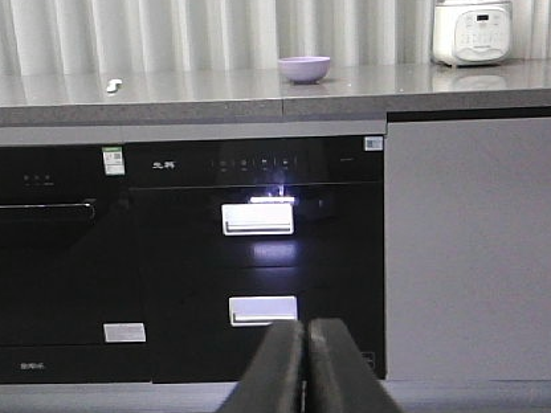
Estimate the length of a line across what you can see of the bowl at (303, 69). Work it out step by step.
Actual size ≈ 11.6 cm
Endpoints: (280, 69), (327, 69)
Size in pixels = 327 - 280 = 47 px
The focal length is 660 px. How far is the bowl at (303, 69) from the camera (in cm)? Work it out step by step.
Depth = focal length * actual size / size in pixels = 660 * 11.6 / 47 = 162.9 cm
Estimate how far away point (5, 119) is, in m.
1.457
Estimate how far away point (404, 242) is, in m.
1.509
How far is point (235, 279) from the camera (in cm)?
156.4
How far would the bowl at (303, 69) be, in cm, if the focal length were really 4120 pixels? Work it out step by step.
Depth = focal length * actual size / size in pixels = 4120 * 11.6 / 47 = 1016.9 cm
